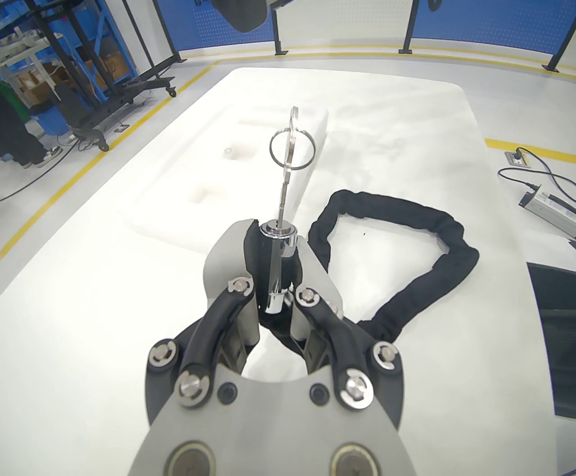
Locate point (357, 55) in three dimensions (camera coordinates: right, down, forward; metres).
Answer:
(0.891, -2.029, 2.241)

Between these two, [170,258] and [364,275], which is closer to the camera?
[364,275]

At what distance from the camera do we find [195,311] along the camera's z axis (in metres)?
0.214

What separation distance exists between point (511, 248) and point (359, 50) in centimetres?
301.8

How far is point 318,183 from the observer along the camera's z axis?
314 mm

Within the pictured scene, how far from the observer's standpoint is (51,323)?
0.217 metres

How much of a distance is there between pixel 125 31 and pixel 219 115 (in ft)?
10.668

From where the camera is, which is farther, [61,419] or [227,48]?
[227,48]

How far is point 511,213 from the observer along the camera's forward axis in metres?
0.256

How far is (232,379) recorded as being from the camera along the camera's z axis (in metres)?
0.062

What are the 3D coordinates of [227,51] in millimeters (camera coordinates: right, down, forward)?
(-625, -2478, 2684)

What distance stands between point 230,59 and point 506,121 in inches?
116.48

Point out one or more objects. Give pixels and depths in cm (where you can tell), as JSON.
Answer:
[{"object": "lock", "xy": [274, 279], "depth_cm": 11.0}, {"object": "key", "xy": [289, 148]}, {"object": "chain", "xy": [460, 258]}]

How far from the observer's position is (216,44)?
2643 mm

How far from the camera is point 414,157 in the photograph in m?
0.333

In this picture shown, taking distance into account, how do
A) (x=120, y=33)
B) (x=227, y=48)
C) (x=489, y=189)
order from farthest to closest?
(x=227, y=48) > (x=120, y=33) > (x=489, y=189)

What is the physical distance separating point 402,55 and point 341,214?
2960 millimetres

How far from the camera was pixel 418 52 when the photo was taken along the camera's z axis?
6.923 ft
